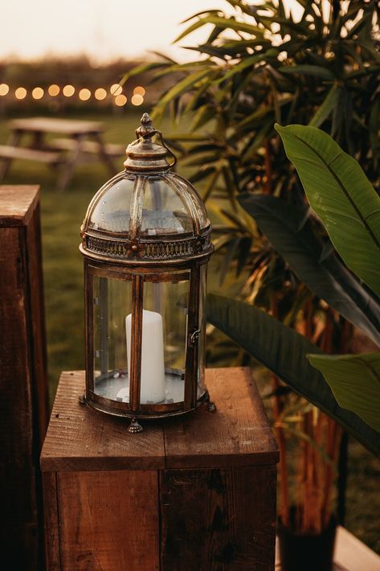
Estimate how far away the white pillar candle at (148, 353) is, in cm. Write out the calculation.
Edge pixels: (143, 310), (147, 403)
Real size ≈ 16.8 cm
Apparent size = √((147 - 143)² + (403 - 310)²) = 93 px
Focal length ≈ 720 px
Depth = focal length · real size / apparent size = 720 · 16.8 / 93 = 130.1 cm
